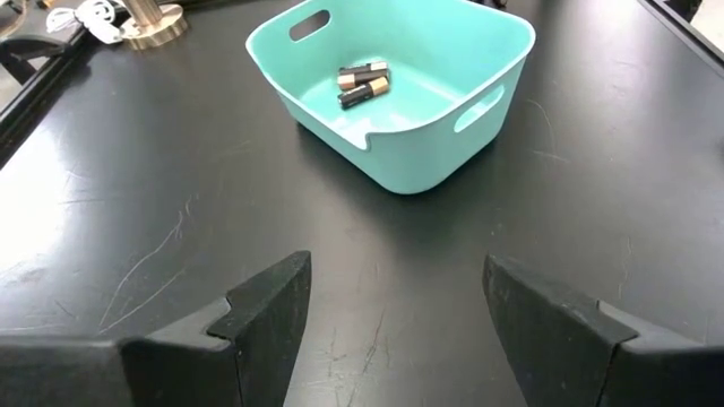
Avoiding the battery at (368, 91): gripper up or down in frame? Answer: Down.
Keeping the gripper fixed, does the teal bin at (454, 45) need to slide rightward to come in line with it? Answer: No.
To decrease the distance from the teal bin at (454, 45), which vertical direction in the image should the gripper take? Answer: Up.
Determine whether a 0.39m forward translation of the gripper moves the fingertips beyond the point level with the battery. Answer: Yes.
